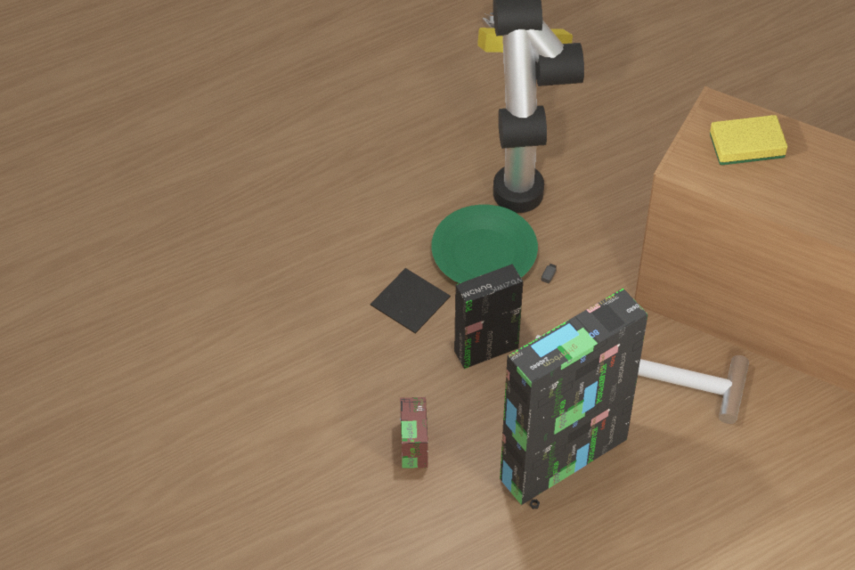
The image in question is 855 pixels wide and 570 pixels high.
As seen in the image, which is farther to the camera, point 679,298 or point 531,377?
point 679,298

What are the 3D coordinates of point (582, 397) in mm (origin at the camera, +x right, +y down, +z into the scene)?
(214, 156, 2472)

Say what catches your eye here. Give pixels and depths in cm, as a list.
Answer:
- sponge [748,140]: 257.8 cm
- box [414,433]: 259.7 cm

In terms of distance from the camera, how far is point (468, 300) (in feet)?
8.566

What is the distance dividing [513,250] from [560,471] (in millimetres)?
432

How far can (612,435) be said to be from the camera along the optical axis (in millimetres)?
2626

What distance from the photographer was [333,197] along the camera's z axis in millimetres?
2954

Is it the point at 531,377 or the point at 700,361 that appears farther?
the point at 700,361

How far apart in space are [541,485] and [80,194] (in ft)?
3.063

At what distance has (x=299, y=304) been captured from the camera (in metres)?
2.824

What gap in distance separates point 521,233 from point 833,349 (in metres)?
0.536

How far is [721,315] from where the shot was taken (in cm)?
273.7

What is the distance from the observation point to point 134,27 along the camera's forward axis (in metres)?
3.188

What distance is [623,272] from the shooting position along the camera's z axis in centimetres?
286.1

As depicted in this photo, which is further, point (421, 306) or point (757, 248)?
point (421, 306)

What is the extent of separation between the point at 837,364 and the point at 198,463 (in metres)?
0.970

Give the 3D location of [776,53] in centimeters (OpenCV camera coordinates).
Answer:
(61.5, -40.7, 314.7)

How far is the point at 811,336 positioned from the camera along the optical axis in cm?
266.9
